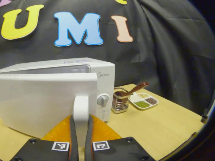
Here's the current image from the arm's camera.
1. How far does the camera sit from the door handle at x=80, y=108? Measure in cm.
I'd estimate 12 cm.
2. I'd like the distance from the camera to the microwave at x=103, y=76. Measure in cm.
Around 27 cm.
3. Estimate depth: the surface at x=40, y=119. Measure in cm.
I'd estimate 14 cm.
4. In terms of depth, which comes first from the camera: the surface at x=133, y=63 or the surface at x=34, y=55?
The surface at x=34, y=55 is closer.
5. How far away from the viewer does the surface at x=61, y=137 sit? Measure in cm.
Maybe 7 cm.
6. Find the difference in distance from the camera, the surface at x=130, y=9 versus the surface at x=82, y=25. Measure in cm.
My estimate is 19 cm.
